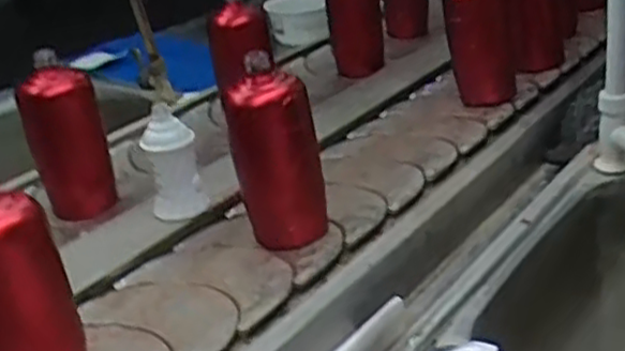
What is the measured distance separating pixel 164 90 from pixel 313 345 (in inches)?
33.04

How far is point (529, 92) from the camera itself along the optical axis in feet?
3.63

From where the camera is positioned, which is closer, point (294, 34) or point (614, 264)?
point (614, 264)

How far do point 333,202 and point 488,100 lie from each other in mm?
315

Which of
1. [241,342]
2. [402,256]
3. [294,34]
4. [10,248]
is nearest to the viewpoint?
[10,248]

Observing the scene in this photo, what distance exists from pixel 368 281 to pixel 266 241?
16.2 centimetres

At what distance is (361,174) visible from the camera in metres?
0.93

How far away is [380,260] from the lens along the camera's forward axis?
718 millimetres

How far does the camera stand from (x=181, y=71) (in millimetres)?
1573

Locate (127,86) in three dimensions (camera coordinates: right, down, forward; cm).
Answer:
(-38.8, -18.8, 164.6)

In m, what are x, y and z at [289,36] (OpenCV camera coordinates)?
(-0.051, -0.317, 1.777)

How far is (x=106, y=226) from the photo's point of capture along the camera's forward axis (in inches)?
34.69

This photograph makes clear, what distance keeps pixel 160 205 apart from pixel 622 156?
0.52 metres

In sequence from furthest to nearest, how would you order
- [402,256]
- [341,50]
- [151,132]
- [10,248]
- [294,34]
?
1. [294,34]
2. [341,50]
3. [151,132]
4. [402,256]
5. [10,248]

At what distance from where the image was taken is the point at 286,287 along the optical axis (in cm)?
70.6

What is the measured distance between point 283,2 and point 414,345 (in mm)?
1247

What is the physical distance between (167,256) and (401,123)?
423mm

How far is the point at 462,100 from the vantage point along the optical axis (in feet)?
3.65

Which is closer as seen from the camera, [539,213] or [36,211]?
[36,211]

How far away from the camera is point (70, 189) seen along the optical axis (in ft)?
3.05

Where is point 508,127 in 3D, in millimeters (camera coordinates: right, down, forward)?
(247, -60, 972)

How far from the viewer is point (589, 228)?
834 mm

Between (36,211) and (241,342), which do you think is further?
(241,342)
